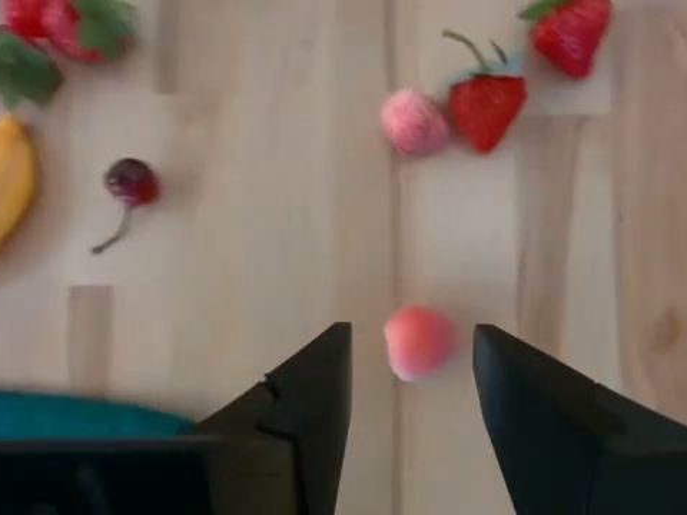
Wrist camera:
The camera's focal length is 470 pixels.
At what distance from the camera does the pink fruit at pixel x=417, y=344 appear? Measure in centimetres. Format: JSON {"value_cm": 18.7}
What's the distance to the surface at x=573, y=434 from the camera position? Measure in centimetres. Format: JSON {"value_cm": 6.1}
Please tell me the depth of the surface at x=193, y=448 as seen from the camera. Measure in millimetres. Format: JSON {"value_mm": 35}
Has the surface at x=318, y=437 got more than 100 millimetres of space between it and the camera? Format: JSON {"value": false}
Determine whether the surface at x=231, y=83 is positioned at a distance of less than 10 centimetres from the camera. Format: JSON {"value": false}
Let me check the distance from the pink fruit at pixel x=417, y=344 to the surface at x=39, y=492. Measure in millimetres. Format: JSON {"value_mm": 161}
